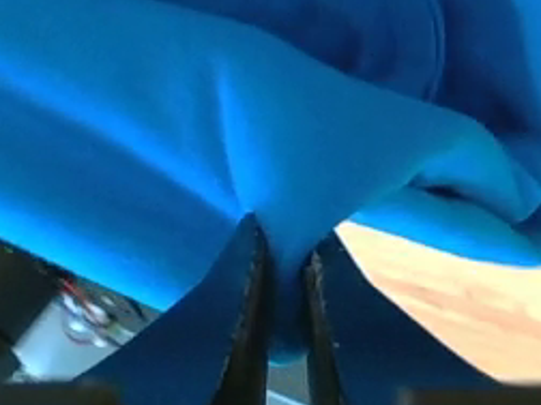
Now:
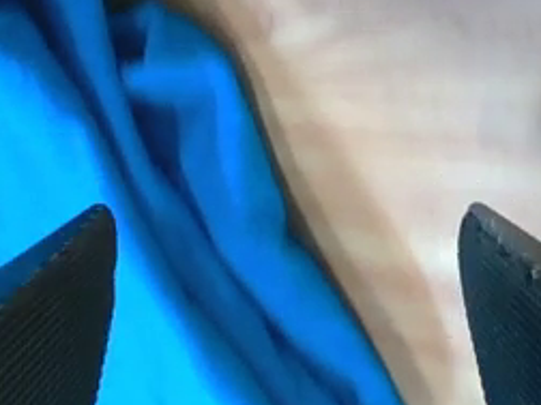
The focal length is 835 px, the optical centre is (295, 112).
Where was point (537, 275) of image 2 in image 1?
on the gripper
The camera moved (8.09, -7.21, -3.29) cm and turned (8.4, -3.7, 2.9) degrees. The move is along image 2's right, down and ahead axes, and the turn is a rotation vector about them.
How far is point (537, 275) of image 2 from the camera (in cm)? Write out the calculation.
In image 1: it moves with the camera, so can't triangulate
Depth: about 10.6 cm
